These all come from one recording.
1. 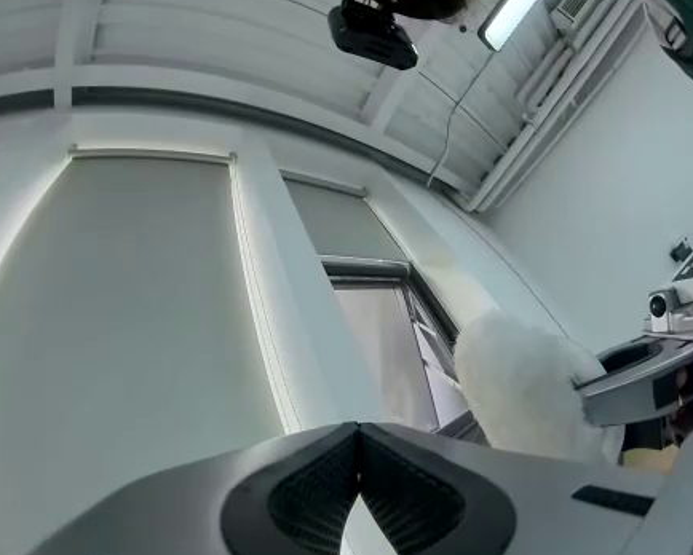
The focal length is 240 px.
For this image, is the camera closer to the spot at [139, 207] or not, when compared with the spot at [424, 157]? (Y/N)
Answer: Y
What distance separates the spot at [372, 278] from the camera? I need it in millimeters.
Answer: 1111 millimeters
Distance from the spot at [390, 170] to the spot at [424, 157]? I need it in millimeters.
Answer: 260 millimeters
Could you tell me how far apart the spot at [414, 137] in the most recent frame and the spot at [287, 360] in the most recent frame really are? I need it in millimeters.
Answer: 1853 millimeters
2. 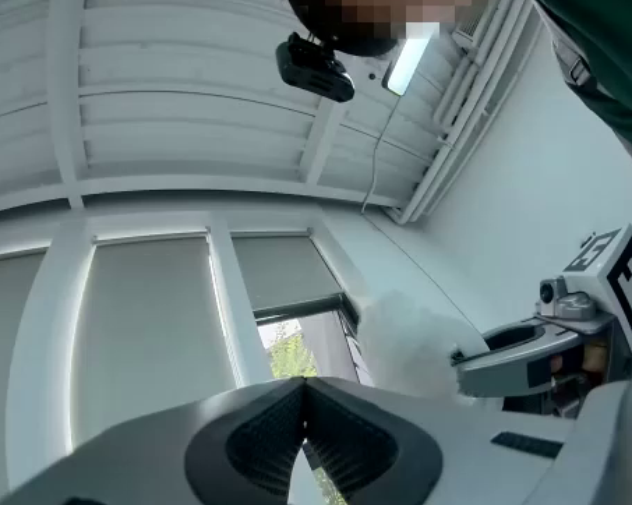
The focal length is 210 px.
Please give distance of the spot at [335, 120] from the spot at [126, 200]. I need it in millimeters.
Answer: 1482 millimeters
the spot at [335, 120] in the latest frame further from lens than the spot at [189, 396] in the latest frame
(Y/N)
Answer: Y
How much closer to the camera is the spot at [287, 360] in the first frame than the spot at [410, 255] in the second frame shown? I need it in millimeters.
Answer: 1339 millimeters
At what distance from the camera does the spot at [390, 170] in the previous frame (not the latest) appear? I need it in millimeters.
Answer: 1730 millimeters
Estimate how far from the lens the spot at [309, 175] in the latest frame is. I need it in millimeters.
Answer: 1556 millimeters
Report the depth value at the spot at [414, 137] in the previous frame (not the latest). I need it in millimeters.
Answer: 1683 millimeters
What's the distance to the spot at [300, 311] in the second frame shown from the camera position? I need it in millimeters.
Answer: 1275 millimeters
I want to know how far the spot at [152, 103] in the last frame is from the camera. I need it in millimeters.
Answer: 894 millimeters
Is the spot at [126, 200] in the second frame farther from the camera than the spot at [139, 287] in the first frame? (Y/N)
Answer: Y
